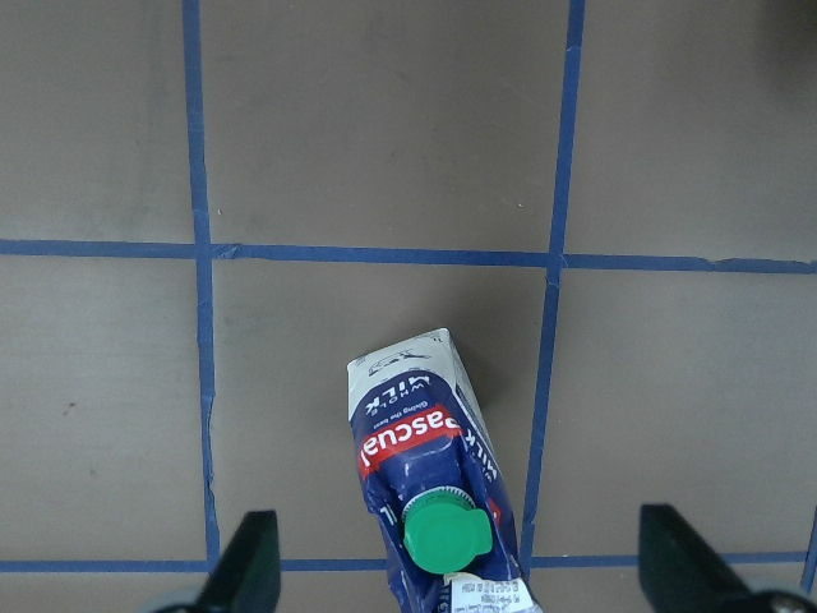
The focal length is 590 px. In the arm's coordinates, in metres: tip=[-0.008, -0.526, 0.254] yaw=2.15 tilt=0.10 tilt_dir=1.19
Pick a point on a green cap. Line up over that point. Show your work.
Green cap: pixel (447, 530)
Where the gripper would land: (422, 388)
Offset right in the picture ≈ 0.006 m
Offset up in the picture ≈ -0.044 m
Picture right, in the arm's axes = (cos(yaw), sin(yaw)) = (cos(2.15), sin(2.15)) = (-0.547, 0.837)
Picture up, in the arm's axes = (-sin(yaw), cos(yaw)) = (-0.837, -0.547)
Move = offset right · picture right + offset up · picture up = 0.006 · (-0.547, 0.837) + (-0.044) · (-0.837, -0.547) = (0.034, 0.029) m
Goal = tip + move = (-0.008, -0.526) + (0.034, 0.029) = (0.026, -0.497) m
Distance to move = √(0.034² + 0.029²) = 0.045 m
Lined up before moving (within 0.02 m)? 0.045 ≥ 0.02, so no
